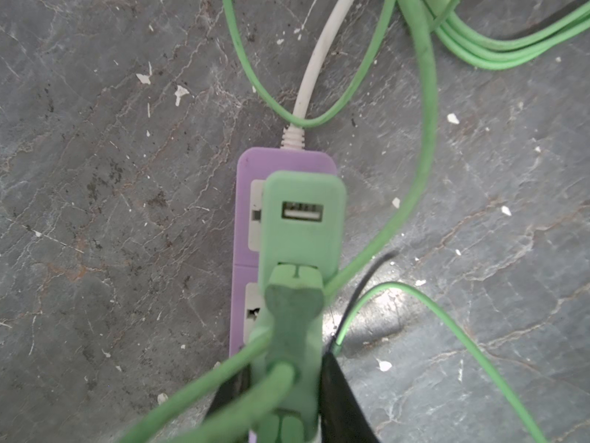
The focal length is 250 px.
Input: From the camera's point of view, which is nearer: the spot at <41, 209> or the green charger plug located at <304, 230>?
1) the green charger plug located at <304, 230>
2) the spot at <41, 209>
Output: 1)
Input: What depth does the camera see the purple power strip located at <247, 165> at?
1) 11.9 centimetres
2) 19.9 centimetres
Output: 1)
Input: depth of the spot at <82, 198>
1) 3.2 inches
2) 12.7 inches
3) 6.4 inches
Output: 3)
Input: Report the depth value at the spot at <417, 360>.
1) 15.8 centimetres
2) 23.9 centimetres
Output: 1)
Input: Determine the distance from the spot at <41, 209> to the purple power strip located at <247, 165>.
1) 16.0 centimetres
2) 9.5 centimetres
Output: 1)
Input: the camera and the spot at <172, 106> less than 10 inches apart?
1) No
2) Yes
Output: 2)
